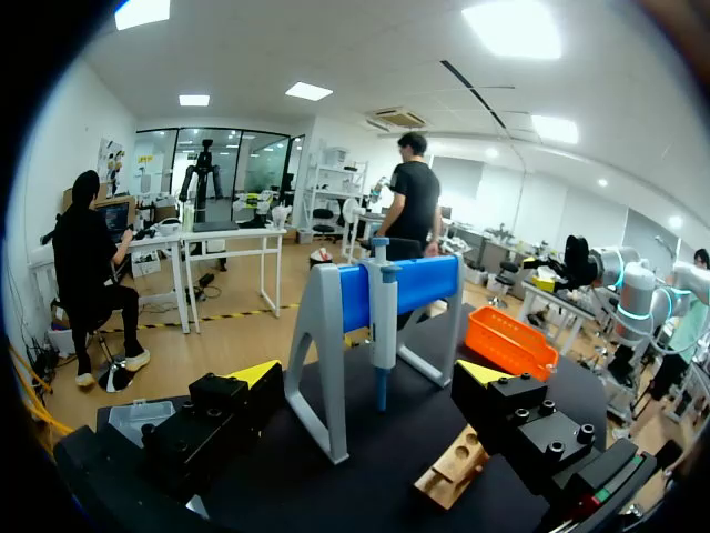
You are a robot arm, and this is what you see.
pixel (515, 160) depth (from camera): 360.0 cm
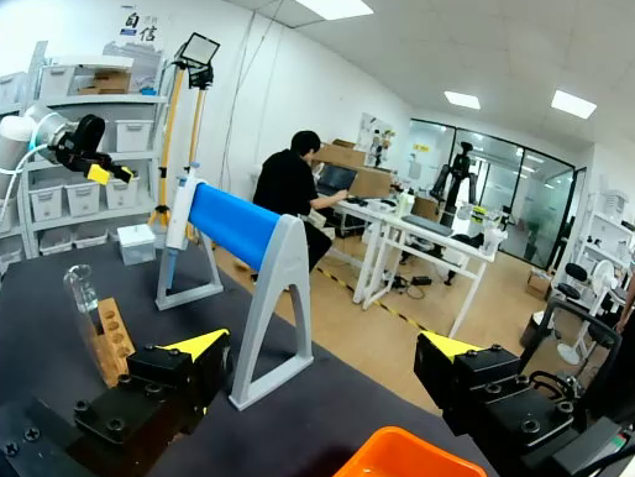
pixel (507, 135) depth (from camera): 401.1 cm
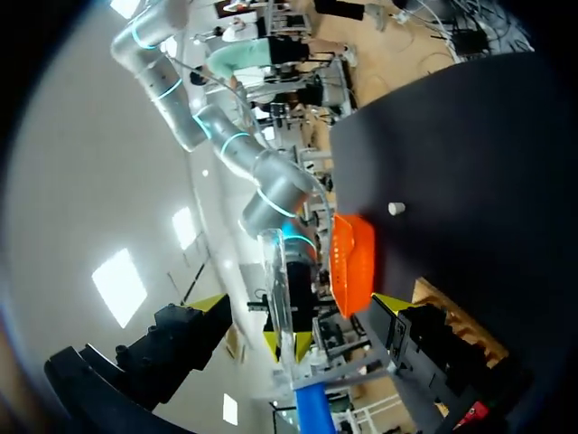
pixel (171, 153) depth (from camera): 257.0 cm
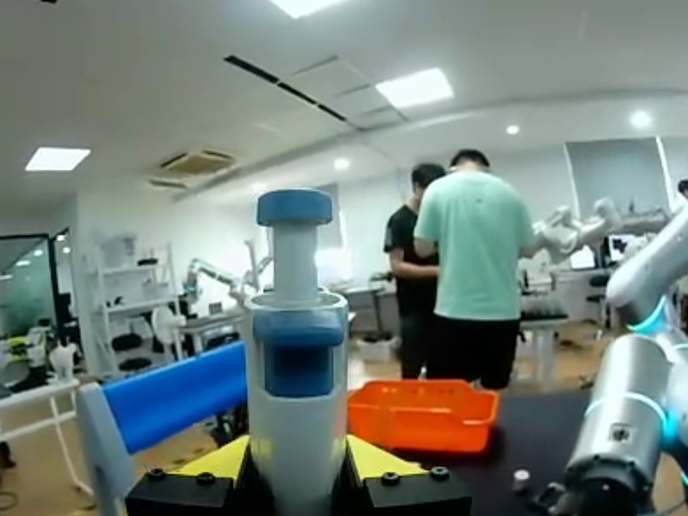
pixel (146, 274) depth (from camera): 462.0 cm
